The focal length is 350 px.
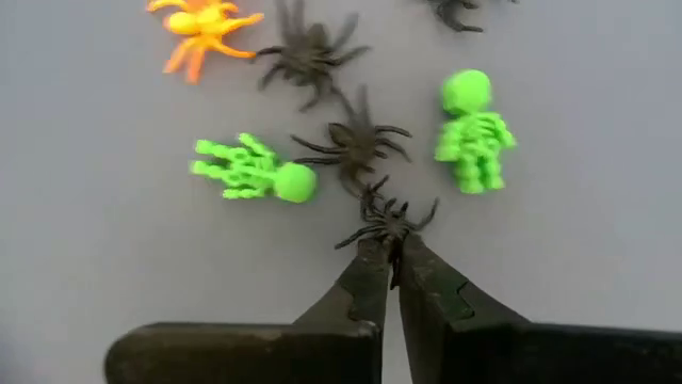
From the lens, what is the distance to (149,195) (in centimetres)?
9.9

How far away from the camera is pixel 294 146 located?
9.8 centimetres

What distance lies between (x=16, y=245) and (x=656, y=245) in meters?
0.192

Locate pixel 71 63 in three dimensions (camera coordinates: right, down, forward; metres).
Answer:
(-0.076, -0.037, 0.095)

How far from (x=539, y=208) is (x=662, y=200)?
0.038 m

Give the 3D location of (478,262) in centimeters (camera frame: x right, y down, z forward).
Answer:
(4.1, 2.0, 10.5)

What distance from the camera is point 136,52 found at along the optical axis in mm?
96

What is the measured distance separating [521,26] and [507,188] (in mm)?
47

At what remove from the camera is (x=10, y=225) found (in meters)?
0.098

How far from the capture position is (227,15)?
0.097m

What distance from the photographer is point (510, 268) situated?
4.13 inches

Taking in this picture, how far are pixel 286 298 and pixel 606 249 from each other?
0.099m

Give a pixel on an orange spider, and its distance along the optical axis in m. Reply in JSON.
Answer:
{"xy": [203, 25], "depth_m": 0.094}

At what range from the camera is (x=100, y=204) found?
99mm

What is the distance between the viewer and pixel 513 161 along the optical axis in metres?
0.102
